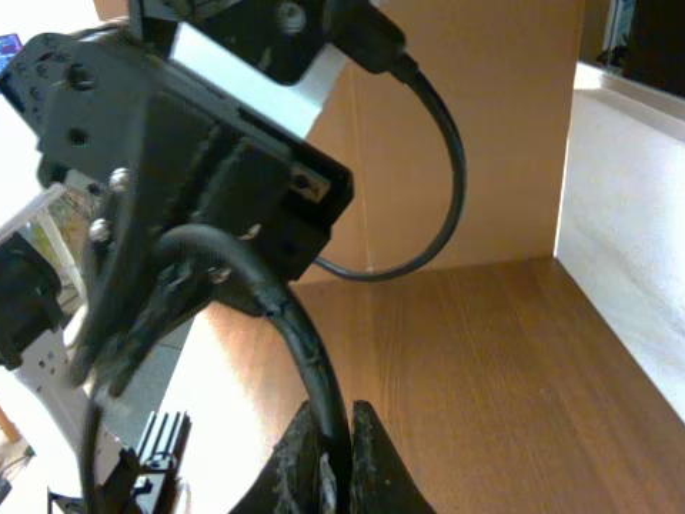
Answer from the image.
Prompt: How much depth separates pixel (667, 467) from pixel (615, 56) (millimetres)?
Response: I'd say 237 mm.

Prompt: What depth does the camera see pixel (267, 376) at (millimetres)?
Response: It's roughly 834 mm from the lens.

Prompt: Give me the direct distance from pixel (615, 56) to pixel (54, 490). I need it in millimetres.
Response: ~1077 mm

